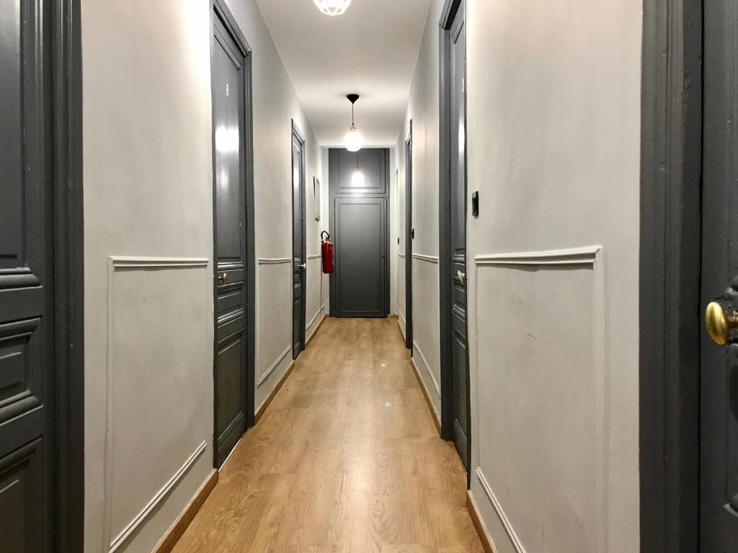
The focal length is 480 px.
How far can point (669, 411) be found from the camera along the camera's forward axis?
668mm

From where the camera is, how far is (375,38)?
3.67 m

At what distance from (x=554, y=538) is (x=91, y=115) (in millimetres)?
1514

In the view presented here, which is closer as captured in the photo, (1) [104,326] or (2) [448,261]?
(1) [104,326]

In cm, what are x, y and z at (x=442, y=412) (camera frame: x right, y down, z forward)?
(42, 78, 274)

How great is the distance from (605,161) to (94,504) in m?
1.44

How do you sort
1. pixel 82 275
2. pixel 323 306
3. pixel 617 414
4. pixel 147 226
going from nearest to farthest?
pixel 617 414, pixel 82 275, pixel 147 226, pixel 323 306

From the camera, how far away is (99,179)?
127cm

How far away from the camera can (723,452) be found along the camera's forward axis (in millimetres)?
617

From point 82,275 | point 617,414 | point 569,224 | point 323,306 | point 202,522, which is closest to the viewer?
point 617,414

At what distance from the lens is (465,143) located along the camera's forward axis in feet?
6.70

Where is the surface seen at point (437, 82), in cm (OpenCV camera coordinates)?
(41, -118, 293)

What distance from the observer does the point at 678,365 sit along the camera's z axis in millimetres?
660

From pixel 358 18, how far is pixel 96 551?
334 centimetres

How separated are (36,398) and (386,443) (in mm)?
1923

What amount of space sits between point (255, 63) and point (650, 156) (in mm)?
2895

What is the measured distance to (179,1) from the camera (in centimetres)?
185

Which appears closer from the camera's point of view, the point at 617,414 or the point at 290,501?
the point at 617,414

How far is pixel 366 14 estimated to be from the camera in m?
3.30

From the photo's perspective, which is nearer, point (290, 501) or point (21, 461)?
point (21, 461)

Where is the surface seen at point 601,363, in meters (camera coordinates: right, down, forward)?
(0.41, 0.15, 0.86)

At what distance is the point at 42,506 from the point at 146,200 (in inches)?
35.3

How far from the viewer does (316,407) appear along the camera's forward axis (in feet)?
10.8
